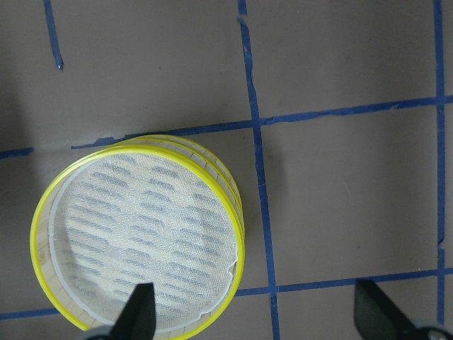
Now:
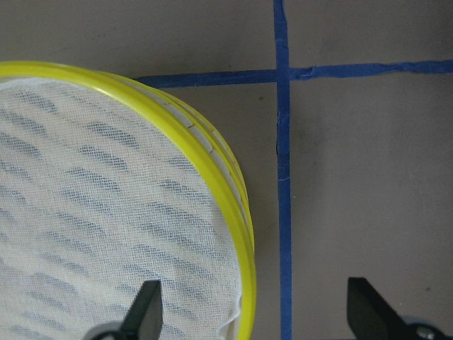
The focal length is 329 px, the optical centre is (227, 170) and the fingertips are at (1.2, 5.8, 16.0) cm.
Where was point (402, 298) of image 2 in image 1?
[343, 254]
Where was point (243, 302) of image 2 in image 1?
[239, 253]
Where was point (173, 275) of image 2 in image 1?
[202, 243]
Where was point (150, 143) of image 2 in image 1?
[185, 175]
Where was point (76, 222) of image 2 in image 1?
[149, 219]
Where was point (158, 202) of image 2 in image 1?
[191, 205]
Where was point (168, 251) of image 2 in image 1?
[198, 231]
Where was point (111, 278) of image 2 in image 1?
[168, 248]
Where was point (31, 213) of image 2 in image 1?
[124, 216]
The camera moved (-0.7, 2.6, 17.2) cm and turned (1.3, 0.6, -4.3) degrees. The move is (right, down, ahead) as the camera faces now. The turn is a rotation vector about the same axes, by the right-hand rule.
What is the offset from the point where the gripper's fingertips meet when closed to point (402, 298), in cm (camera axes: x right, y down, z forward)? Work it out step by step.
Match in image 1: (343, 254)
Lens distortion: small
Corrected for the turn = (343, 254) rotated by (-1.3, -0.6, 4.3) degrees = (333, 270)
Parallax in x = 333 - 402 = -69 px
Pixels from centre = 333 - 227 = 106 px
Depth = (focal length * move right - pixels from centre * move ahead) / parallax = (329 * (-0.7) - 106 * 17.2) / (-69) = (-230.3 - 1823.2) / (-69) = -2053.5 / (-69) = 29.8 cm
Right of the camera = (x - centre x) * depth / focal length = (402 - 227) * 29.8 / 329 = 15.9 cm
Down from the camera = (y - centre y) * depth / focal length = (298 - 170) * 29.8 / 329 = 11.6 cm
From the fingertips = (right, down, depth) - fingertips = (15.9, 11.6, 29.8) - (1.2, 5.8, 16.0) = (14.7, 5.8, 13.8) cm
Between the fingers? no
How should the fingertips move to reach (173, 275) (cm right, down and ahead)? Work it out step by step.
Match in image 1: (202, 243)
Lens distortion: small
Corrected for the turn = (202, 243) rotated by (-1.3, -0.6, 4.3) degrees = (193, 249)
Parallax in y = 249 - 275 = -26 px
Pixels from centre = 249 - 170 = 79 px
Depth = (focal length * move down - pixels from centre * move ahead) / parallax = (329 * 2.6 - 79 * 17.2) / (-26) = (855.4 - 1358.8) / (-26) = -503.4 / (-26) = 19.4 cm
Right of the camera = (x - centre x) * depth / focal length = (173 - 227) * 19.4 / 329 = -3.2 cm
Down from the camera = (y - centre y) * depth / focal length = (275 - 170) * 19.4 / 329 = 6.2 cm
From the fingertips = (right, down, depth) - fingertips = (-3.2, 6.2, 19.4) - (1.2, 5.8, 16.0) = (-4.4, 0.4, 3.4) cm
Between the fingers? no
